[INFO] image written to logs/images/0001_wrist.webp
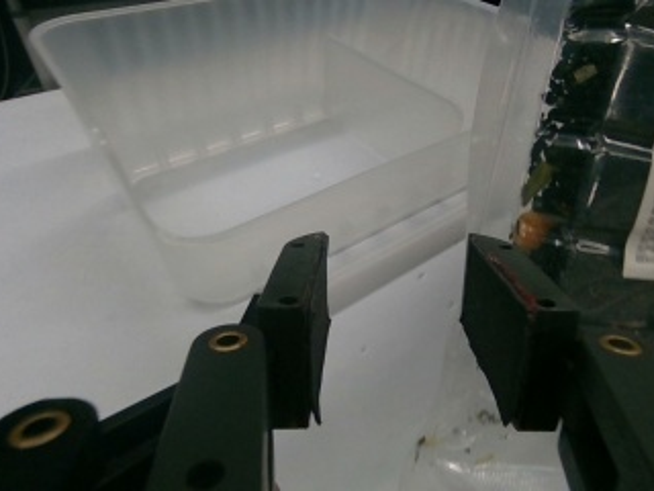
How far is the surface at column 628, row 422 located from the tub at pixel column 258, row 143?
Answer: Approx. 28.4 cm.
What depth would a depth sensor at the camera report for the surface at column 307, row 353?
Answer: Approx. 7.7 cm.
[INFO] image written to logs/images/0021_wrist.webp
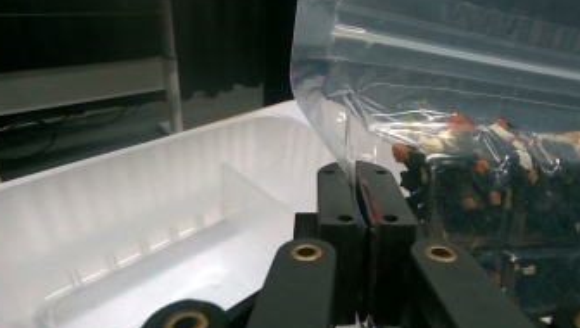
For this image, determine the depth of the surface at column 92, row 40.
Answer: Approx. 149.9 cm.
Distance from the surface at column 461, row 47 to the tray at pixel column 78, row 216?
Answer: Approx. 25.6 cm.
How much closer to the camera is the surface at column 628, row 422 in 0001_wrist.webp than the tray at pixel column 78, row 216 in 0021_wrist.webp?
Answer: 20.8 cm.
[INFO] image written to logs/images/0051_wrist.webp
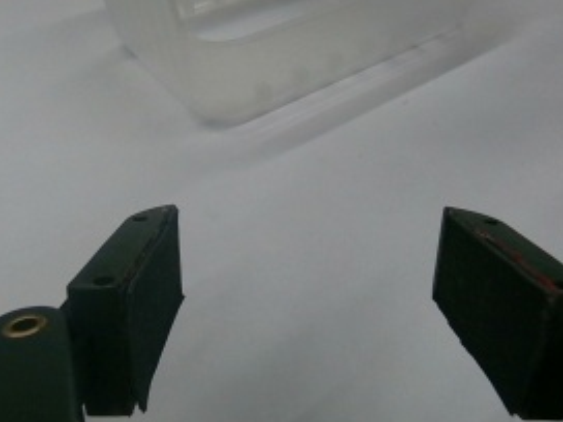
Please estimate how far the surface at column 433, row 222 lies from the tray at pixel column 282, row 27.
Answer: Approx. 11.2 cm.
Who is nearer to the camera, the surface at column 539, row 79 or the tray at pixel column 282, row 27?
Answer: The tray at pixel column 282, row 27.
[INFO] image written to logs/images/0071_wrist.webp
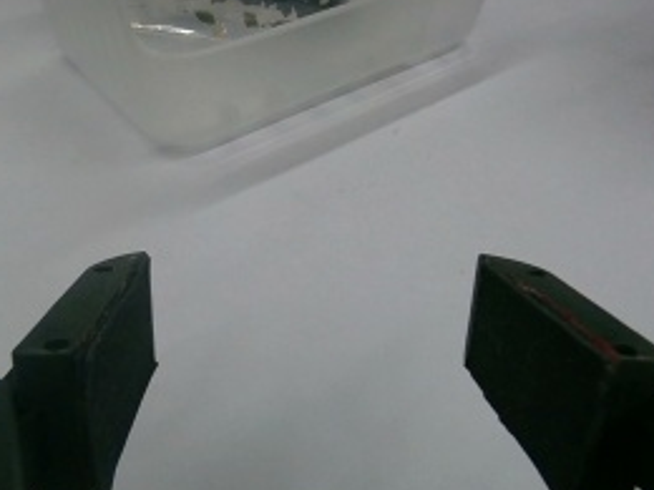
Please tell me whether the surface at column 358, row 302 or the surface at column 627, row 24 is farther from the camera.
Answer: The surface at column 627, row 24.
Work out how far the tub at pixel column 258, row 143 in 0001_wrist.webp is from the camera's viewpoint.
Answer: Approx. 30.8 cm.
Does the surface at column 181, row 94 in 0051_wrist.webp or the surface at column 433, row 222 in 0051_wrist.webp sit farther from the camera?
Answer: The surface at column 181, row 94 in 0051_wrist.webp.
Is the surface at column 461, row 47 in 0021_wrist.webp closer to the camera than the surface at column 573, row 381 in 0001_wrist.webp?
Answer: No.
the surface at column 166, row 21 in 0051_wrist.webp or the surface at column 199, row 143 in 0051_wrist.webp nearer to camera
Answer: The surface at column 166, row 21 in 0051_wrist.webp.
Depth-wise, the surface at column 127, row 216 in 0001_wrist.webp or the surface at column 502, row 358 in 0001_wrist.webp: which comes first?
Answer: The surface at column 502, row 358 in 0001_wrist.webp.
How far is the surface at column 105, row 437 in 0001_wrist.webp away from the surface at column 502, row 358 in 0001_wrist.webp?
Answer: Approx. 6.6 cm.
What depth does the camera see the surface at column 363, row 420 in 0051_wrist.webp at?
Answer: Approx. 14.3 cm.
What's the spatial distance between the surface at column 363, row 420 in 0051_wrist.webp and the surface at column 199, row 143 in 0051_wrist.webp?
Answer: Approx. 14.9 cm.
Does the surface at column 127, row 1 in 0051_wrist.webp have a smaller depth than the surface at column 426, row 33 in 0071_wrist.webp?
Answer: Yes.
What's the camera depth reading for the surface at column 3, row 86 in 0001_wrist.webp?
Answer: Approx. 160.9 cm.
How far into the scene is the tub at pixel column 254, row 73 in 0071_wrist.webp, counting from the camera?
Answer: Approx. 22.9 cm.
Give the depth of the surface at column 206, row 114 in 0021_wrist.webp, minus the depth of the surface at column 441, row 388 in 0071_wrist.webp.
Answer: 185.6 cm.
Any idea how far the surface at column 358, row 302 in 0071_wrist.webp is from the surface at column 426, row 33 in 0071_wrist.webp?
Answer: Approx. 17.3 cm.
